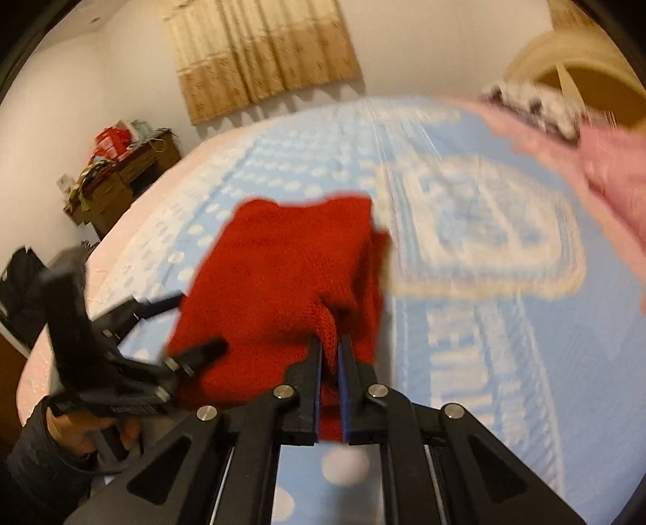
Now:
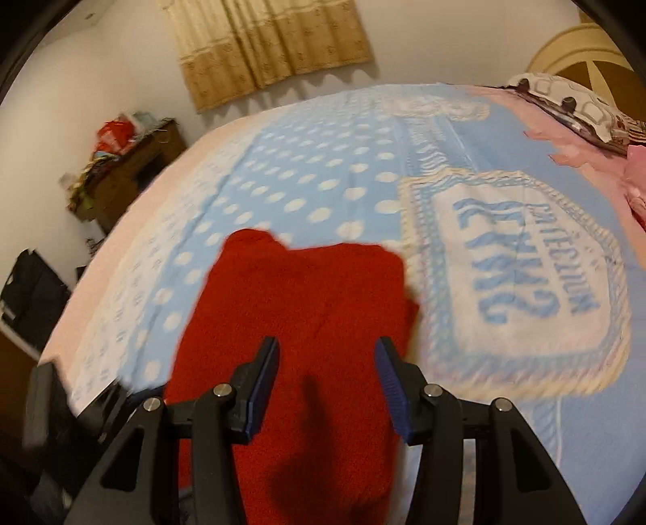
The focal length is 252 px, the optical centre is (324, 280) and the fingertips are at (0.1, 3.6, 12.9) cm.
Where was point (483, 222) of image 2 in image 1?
[442, 188]
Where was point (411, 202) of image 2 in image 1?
[385, 178]
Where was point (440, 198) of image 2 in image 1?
[408, 174]
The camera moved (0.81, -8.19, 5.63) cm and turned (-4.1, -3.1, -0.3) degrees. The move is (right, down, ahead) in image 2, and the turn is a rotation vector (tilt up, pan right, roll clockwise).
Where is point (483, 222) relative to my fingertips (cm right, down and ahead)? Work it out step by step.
Same point in image 1: (442, 188)
Lens distortion: too large to triangulate
Estimated depth ≈ 21.9 cm
Right of the camera ≈ 16.5 cm
Down from the camera ≈ -6.0 cm
Offset = (right, down, depth) - fingertips = (16.5, -6.0, 21.9) - (0.1, 3.6, 12.9) = (16.4, -9.6, 9.0) cm
Between the fingers? no
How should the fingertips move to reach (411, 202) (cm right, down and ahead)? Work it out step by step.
Same point in image 1: (385, 178)
Lens distortion: too large to triangulate
Estimated depth ≈ 26.3 cm
Right of the camera ≈ 9.8 cm
Down from the camera ≈ -8.7 cm
Offset = (right, down, depth) - fingertips = (9.8, -8.7, 26.3) - (0.1, 3.6, 12.9) = (9.7, -12.3, 13.4) cm
Between the fingers? no
